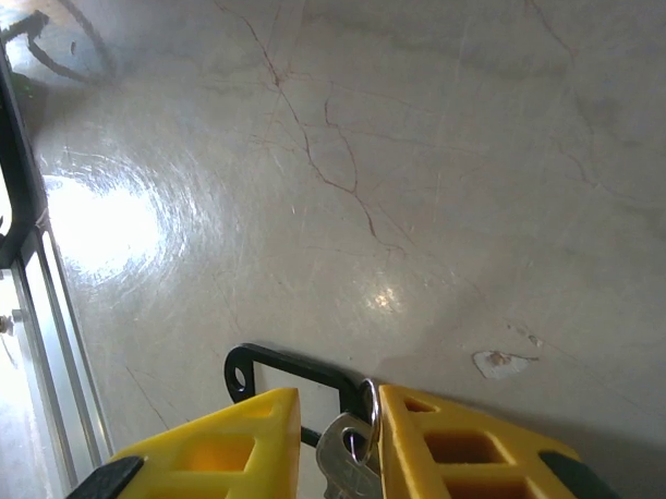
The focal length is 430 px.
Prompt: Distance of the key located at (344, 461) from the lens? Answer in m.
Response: The key located at (344, 461) sits about 0.100 meters away.

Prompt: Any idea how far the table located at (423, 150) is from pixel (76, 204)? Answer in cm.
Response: 17.0 centimeters

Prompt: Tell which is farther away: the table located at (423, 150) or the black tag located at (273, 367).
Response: My answer is the black tag.

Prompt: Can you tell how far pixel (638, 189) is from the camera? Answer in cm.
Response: 6.9 centimeters.

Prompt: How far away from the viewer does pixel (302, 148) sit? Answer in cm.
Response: Close to 11.1 centimeters.

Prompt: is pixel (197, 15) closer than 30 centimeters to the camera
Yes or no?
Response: yes

